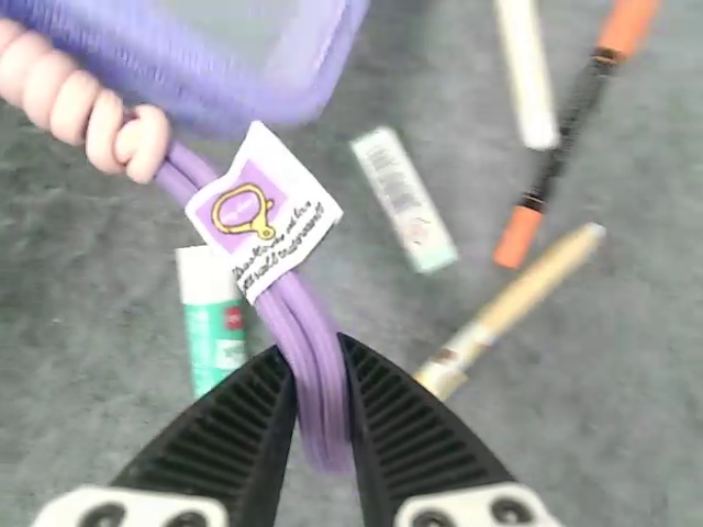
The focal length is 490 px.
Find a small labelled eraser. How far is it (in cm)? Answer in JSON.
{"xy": [401, 198], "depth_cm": 19.1}
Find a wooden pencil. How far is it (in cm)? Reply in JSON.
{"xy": [516, 298], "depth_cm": 21.0}
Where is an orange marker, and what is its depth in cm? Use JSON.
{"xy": [571, 122], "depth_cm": 21.7}
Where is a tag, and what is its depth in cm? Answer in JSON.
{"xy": [261, 214], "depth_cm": 11.1}
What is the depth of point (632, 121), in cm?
22.2
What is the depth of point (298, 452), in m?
0.21
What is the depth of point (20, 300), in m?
0.19
